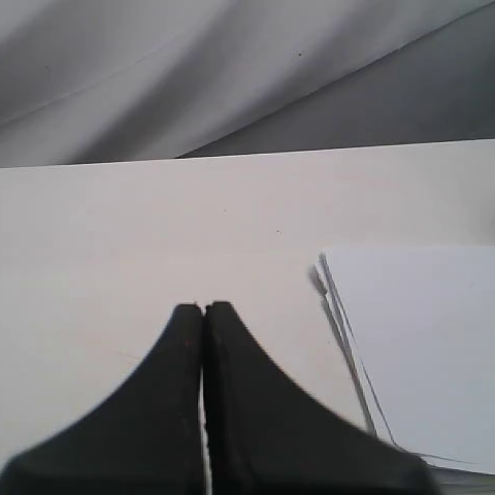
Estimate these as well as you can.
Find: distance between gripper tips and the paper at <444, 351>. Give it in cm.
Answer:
31.4
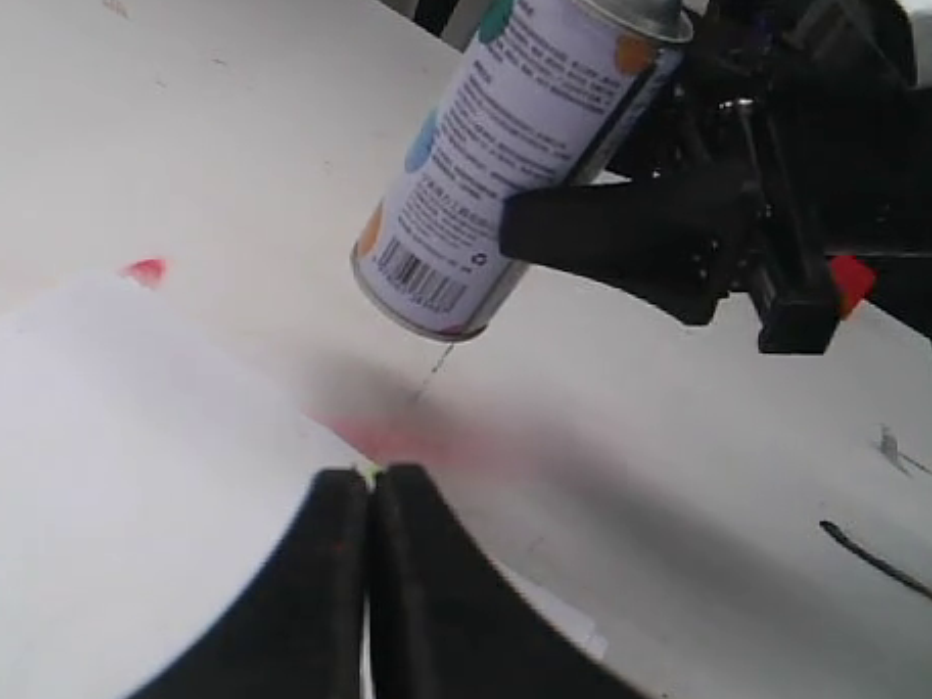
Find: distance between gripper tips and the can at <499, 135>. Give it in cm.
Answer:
20.3
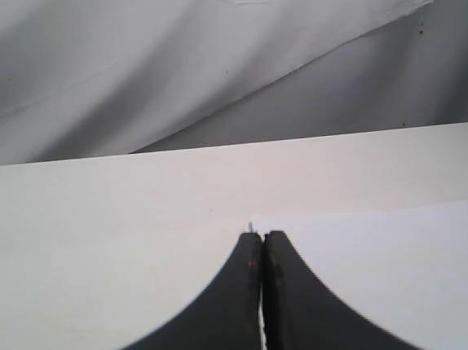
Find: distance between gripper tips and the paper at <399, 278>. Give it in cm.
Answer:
33.5
